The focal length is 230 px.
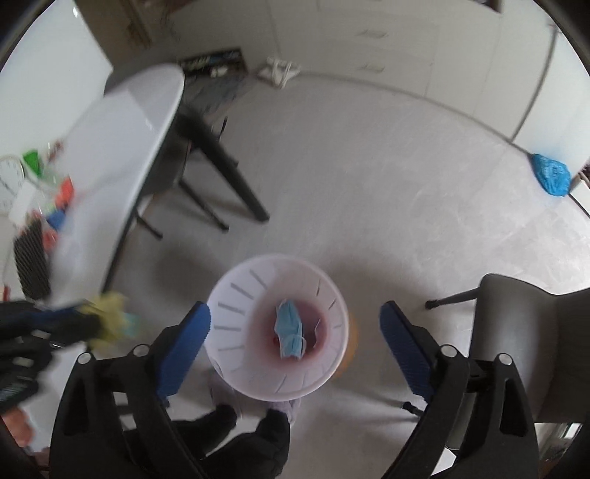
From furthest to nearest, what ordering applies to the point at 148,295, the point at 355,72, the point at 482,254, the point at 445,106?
the point at 355,72 > the point at 445,106 > the point at 148,295 > the point at 482,254

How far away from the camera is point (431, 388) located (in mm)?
61

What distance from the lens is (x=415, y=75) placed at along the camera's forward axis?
1.11 meters

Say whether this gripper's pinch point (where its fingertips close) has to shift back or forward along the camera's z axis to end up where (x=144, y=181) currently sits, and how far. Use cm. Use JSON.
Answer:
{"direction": "forward", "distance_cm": 10.8}

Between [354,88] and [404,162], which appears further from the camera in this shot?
[354,88]

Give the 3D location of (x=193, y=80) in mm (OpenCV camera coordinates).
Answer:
(-1275, -2030, 2074)

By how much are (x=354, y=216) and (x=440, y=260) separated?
45.4 cm

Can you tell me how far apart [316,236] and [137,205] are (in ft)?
2.73

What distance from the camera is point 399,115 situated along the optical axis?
123.8 cm

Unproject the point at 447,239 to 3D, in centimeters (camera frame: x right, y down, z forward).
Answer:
(71.6, -1.7, 89.0)

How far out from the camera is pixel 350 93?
140.4 cm

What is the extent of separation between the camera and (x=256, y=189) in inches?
46.08

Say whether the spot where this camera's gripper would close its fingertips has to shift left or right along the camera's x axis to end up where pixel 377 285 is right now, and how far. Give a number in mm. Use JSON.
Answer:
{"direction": "right", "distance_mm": 336}

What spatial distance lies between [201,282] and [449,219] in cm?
125.2

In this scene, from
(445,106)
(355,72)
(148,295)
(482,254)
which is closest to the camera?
(482,254)

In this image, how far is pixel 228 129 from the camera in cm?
144.4

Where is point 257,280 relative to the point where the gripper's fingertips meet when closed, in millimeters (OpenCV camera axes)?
(-81, 42, 338)

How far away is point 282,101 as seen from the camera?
1483 mm

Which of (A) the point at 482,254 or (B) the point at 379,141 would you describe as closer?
(A) the point at 482,254

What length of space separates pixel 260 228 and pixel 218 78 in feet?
6.80

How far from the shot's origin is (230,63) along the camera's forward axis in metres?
1.76

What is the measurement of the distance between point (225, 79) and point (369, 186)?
1999 mm

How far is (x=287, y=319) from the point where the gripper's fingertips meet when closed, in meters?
0.42

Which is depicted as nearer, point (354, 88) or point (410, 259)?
point (410, 259)

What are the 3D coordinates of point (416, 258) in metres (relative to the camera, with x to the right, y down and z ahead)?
(0.530, 0.067, 0.891)

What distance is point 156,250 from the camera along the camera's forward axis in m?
1.12

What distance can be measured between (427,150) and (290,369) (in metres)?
1.32
